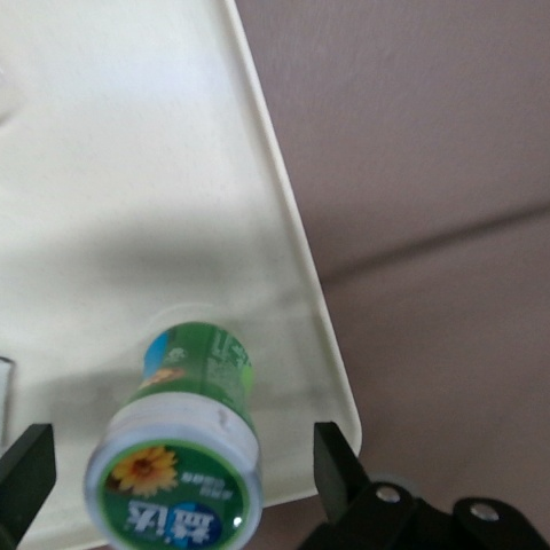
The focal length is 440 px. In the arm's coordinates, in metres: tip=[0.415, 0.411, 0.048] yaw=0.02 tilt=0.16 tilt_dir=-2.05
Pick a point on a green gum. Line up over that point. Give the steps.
Green gum: pixel (183, 453)
Where the gripper would land: (188, 427)
Gap right in the image ~ 0.003 m
Gap up in the image ~ 0.011 m, after correcting for the viewing angle (in raw pixels, the point is below the landing spot)
Image right, in the arm's axes = (cos(yaw), sin(yaw)) = (cos(0.02), sin(0.02)) = (1.000, 0.020)
Image up, in the arm's axes = (-sin(yaw), cos(yaw)) = (-0.020, 1.000)
Move = gap right * image right + gap up * image up = 0.003 * (1.000, 0.020) + 0.011 * (-0.020, 1.000) = (0.003, 0.011) m
Goal = tip + move = (0.415, 0.411) + (0.003, 0.011) = (0.418, 0.422) m
Distance to move = sqrt(0.003**2 + 0.011**2) = 0.011 m
Lined up before moving (within 0.02 m)? 0.011 < 0.02, so yes
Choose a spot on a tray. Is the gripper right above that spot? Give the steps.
Tray: pixel (188, 172)
Where the gripper would land: (188, 427)
Gap right in the image ~ -0.004 m
Gap up in the image ~ 0.085 m
Image right, in the arm's axes = (cos(yaw), sin(yaw)) = (cos(0.02), sin(0.02)) = (1.000, 0.020)
Image up, in the arm's axes = (-sin(yaw), cos(yaw)) = (-0.020, 1.000)
Move = gap right * image right + gap up * image up = -0.004 * (1.000, 0.020) + 0.085 * (-0.020, 1.000) = (-0.006, 0.085) m
Goal = tip + move = (0.415, 0.411) + (-0.006, 0.085) = (0.409, 0.496) m
Distance to move = sqrt((-0.006)**2 + 0.085**2) = 0.085 m
Lined up (within 0.02 m)? 0.085 >= 0.02, so no
